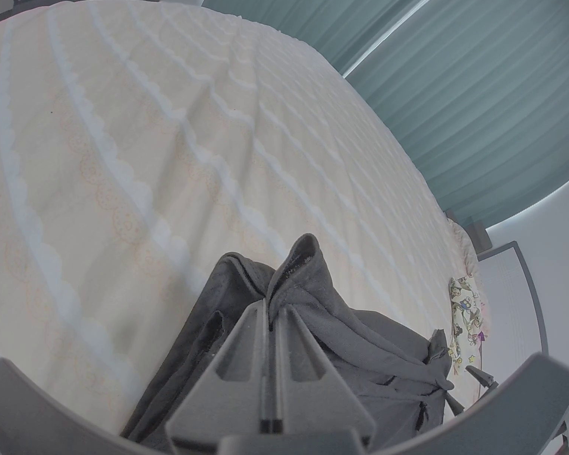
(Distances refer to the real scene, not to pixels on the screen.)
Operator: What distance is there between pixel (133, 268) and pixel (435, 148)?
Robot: Straight line: 180.5 centimeters.
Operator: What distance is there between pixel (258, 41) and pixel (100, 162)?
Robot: Straight line: 57.7 centimeters.
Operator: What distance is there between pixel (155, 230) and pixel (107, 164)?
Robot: Straight line: 6.7 centimeters.
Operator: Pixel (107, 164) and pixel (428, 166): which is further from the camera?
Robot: Pixel (428, 166) is the farther one.
